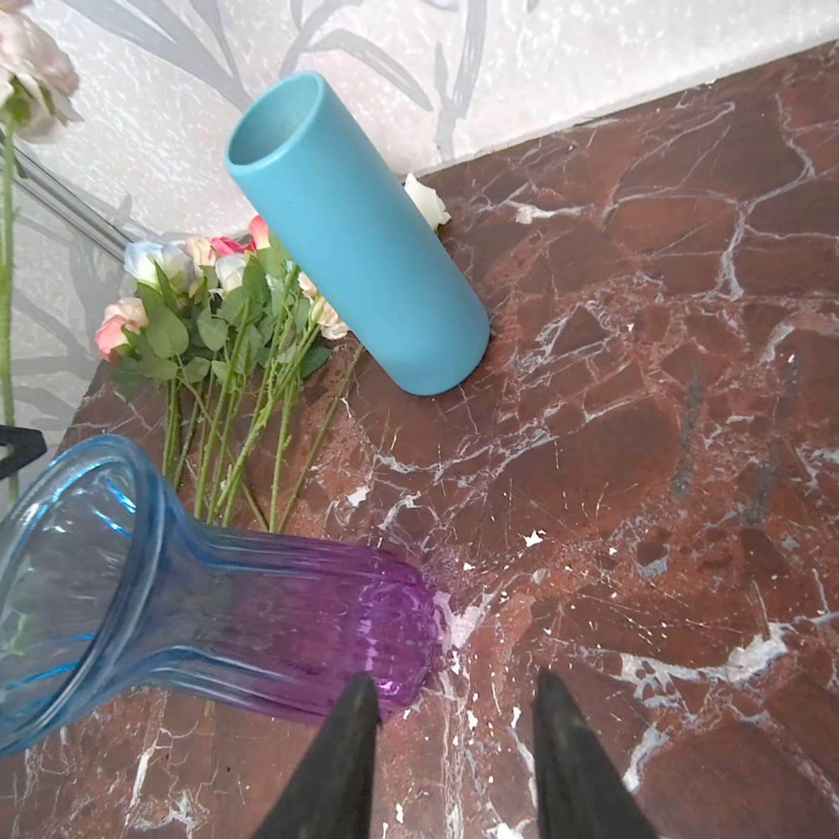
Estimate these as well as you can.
The teal cylinder vase at (313, 176): how wide? Give it in centimeters. Answer in JSON.

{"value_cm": 7.9}

Quick one: depth of the teal cylinder vase at (313, 176)? Give it in centimeters. Answer in JSON.

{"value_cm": 24.9}

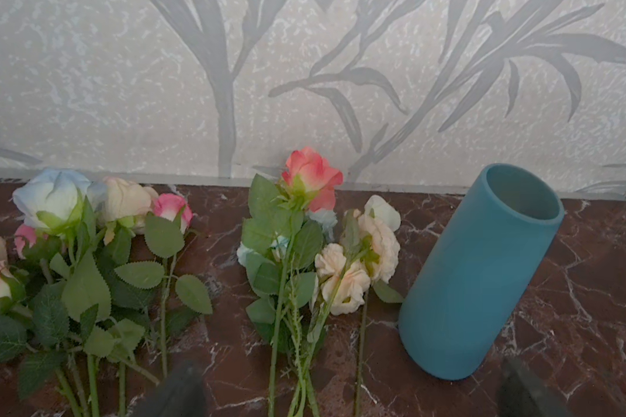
Quick one: depth of the teal cylinder vase at (494, 242)? Give it in centimeters. Answer in JSON.

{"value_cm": 32.3}

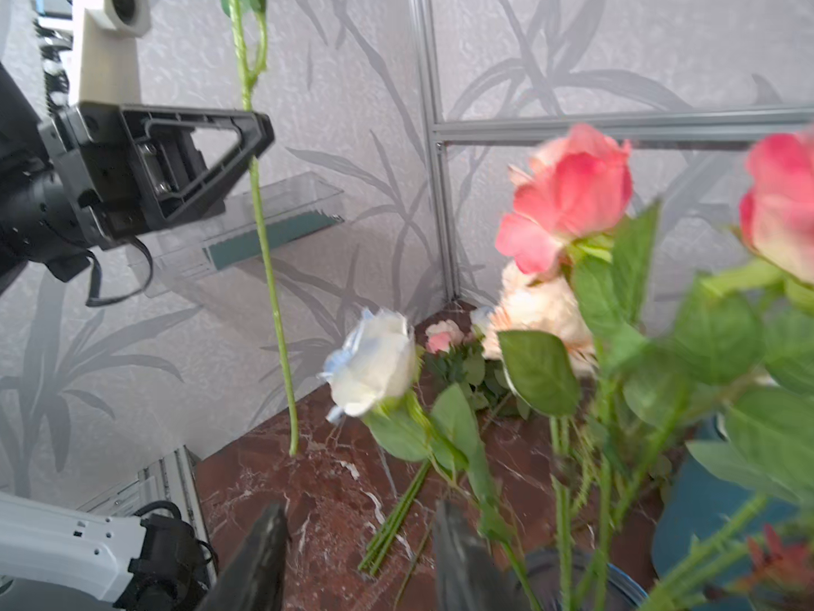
Quick one: depth of the blue-white rose at (370, 368)? Give it in centimeters. Answer in JSON.

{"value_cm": 22.9}

